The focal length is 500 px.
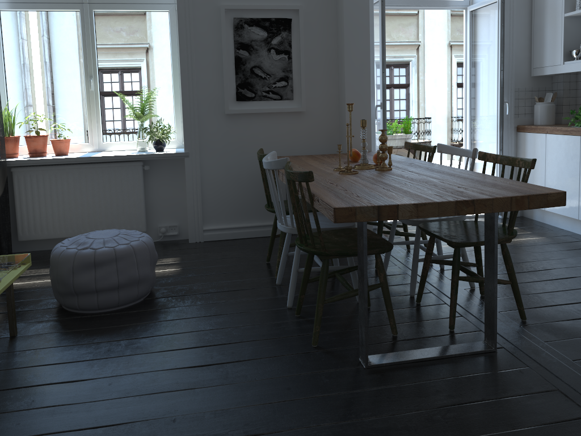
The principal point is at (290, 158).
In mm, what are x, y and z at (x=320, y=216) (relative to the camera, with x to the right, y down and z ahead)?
(186, 353, 3060)

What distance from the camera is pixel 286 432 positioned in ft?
5.60

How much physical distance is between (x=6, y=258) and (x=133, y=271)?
7.22 m

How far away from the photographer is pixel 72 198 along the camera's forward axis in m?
4.05

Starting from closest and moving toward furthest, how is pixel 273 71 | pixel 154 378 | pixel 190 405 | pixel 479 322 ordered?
pixel 190 405 → pixel 154 378 → pixel 479 322 → pixel 273 71

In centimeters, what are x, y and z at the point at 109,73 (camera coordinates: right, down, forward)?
(-161, -76, 446)

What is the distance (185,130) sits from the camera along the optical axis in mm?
4127

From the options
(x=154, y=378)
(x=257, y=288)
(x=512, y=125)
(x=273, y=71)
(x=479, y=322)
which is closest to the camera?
(x=154, y=378)

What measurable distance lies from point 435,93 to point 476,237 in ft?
37.6

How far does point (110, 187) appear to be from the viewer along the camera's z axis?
13.5ft

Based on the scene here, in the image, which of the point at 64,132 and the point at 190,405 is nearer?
the point at 190,405

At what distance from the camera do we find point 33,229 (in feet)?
13.2

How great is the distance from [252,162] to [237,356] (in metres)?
2.20

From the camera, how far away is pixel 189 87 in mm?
4103

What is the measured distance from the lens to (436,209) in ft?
6.55

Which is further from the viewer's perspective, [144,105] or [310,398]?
[144,105]

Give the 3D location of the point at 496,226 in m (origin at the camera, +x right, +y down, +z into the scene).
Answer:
(0.89, 0.30, 2.16)

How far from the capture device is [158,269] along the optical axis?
3517 mm

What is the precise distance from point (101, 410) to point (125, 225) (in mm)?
2404

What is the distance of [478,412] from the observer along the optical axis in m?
1.79

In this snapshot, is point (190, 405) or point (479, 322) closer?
point (190, 405)

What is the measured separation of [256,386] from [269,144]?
2517mm

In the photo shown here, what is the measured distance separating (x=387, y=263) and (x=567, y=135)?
202 cm
